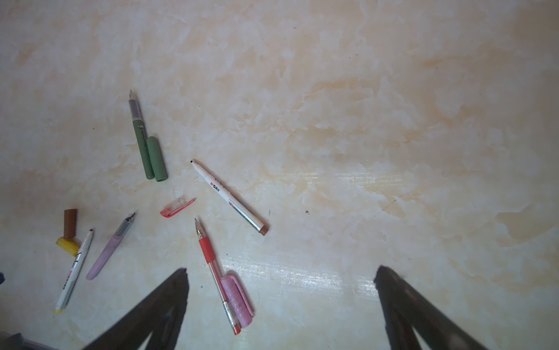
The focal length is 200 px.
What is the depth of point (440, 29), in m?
0.203
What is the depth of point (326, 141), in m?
0.225
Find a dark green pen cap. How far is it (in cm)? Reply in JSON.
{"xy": [156, 159], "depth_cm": 26.2}
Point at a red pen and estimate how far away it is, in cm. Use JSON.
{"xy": [204, 242], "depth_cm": 24.6}
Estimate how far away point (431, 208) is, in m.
0.199
